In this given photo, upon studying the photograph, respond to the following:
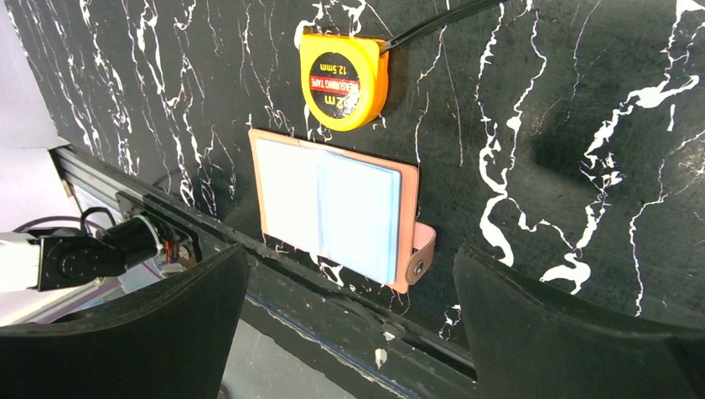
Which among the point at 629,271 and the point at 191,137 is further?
the point at 191,137

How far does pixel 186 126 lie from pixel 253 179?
0.101 metres

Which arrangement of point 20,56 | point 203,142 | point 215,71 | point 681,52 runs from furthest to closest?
point 20,56 > point 203,142 > point 215,71 > point 681,52

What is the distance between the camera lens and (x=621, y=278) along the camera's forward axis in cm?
19.0

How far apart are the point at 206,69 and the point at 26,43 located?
1.407 feet

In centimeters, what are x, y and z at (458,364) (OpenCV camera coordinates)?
(8.5, 13.2, 28.8)

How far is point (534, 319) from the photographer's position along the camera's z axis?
0.081 meters

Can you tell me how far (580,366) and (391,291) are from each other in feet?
0.777

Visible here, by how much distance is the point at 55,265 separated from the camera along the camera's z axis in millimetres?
407

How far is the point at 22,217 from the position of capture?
0.647 metres

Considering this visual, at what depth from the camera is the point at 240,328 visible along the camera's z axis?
498 millimetres

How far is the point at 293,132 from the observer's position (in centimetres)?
28.9

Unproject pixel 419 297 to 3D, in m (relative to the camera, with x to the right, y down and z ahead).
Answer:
(0.052, 0.076, 0.281)

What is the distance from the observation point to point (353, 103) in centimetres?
22.0

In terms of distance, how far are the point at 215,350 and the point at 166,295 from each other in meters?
0.032

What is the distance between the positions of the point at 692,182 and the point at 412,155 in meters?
0.137

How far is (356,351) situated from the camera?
0.366m

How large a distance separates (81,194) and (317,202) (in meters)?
0.619

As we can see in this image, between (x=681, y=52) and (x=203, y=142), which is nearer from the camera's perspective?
(x=681, y=52)

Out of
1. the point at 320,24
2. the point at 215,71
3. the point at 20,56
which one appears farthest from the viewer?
the point at 20,56

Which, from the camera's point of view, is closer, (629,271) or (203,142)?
(629,271)

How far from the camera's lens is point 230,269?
0.125 m

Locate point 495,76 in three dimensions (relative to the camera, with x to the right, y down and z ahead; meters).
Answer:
(0.074, -0.064, 0.188)
